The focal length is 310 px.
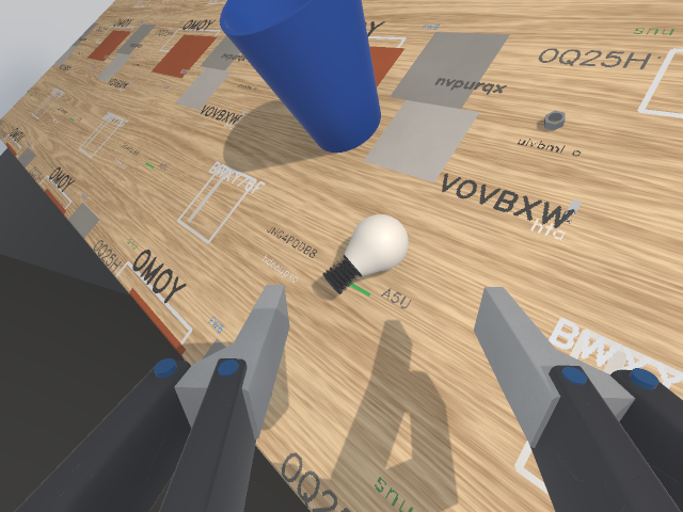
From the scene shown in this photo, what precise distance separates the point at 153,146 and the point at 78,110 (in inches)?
11.17

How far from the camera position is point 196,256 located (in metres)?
0.258

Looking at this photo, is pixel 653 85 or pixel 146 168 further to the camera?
pixel 146 168

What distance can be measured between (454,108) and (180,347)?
261mm

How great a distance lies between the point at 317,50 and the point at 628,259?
0.613 feet

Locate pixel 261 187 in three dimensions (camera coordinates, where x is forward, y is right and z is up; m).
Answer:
(0.263, -0.068, 0.058)

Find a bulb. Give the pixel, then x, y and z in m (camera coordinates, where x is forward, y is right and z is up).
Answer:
[369, 251], at (0.166, 0.015, 0.003)

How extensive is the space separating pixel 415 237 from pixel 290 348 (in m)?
0.103

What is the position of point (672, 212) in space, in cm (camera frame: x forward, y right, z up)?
(14.7, 15.7, 2.0)

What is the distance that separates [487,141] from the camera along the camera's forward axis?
0.656 ft

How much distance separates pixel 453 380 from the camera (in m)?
0.152

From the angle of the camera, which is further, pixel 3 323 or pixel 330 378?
pixel 3 323

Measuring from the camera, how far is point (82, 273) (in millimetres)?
1667

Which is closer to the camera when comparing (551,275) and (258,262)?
(551,275)

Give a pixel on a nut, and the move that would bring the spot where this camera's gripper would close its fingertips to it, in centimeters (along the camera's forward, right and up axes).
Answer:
(554, 116), offset (7.7, 11.4, 10.3)

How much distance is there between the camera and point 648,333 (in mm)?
132

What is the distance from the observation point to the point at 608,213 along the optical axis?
15.6 centimetres

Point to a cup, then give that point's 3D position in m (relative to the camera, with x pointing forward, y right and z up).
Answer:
(312,63), at (0.173, -0.016, 0.107)

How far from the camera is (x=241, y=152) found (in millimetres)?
295

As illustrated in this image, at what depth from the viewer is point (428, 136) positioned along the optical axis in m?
0.220
